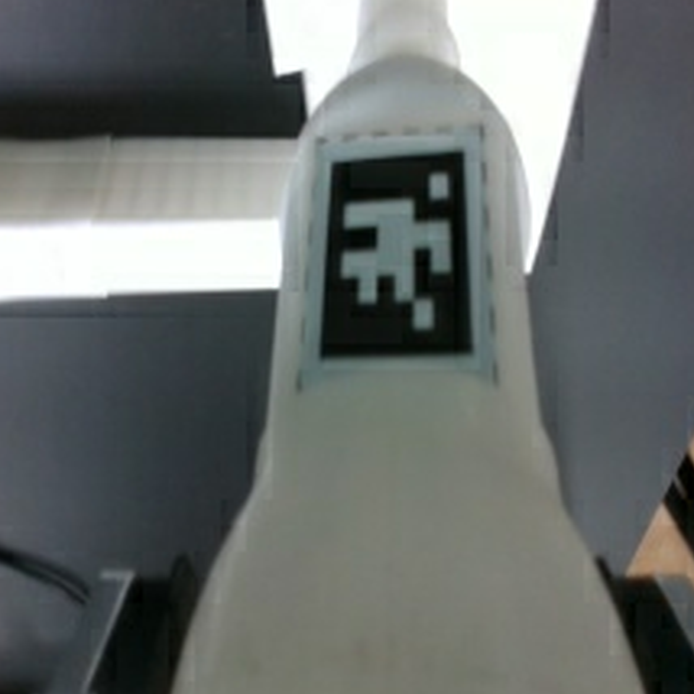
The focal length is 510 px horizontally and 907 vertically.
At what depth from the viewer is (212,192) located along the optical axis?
0.198 m

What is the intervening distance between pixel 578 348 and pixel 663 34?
10.6cm

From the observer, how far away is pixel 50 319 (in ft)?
0.808

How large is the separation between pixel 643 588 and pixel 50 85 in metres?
0.212

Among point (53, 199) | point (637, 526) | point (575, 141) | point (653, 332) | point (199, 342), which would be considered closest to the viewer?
point (53, 199)

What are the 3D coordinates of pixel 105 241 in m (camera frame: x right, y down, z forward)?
(-0.088, -0.022, 0.189)

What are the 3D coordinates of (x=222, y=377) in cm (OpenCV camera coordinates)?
(-6.6, 0.9, 27.2)

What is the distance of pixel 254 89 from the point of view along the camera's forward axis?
203mm

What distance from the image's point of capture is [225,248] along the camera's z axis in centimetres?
19.6

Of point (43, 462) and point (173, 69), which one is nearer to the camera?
point (173, 69)

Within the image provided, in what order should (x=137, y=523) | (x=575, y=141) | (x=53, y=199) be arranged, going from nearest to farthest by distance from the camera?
1. (x=53, y=199)
2. (x=575, y=141)
3. (x=137, y=523)

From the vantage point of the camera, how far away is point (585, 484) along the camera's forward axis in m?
0.343

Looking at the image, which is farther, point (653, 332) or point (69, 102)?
point (653, 332)

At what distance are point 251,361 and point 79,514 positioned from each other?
0.427ft

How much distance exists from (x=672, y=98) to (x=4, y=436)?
0.342 m

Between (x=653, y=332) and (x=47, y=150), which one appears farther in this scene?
(x=653, y=332)

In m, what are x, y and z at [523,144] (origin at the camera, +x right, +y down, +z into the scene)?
(0.065, -0.042, 0.187)

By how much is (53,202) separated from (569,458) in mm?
294

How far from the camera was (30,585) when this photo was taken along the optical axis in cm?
34.1

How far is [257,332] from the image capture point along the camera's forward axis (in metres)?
0.260

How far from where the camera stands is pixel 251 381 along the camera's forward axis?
27.5 cm

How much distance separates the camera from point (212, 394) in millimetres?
277

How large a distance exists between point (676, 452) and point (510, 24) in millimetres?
254
